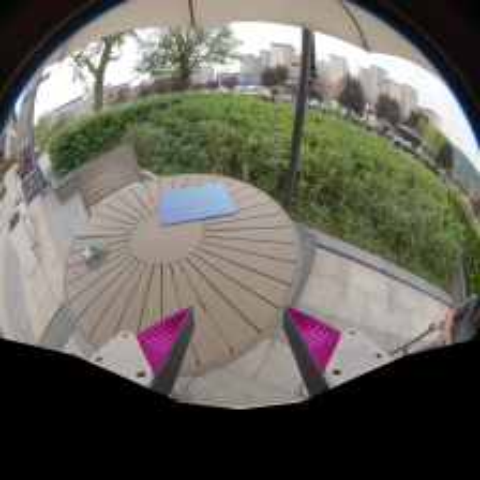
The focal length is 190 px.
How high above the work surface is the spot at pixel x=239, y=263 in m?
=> 0.000 m.
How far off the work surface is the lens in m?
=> 0.392 m.
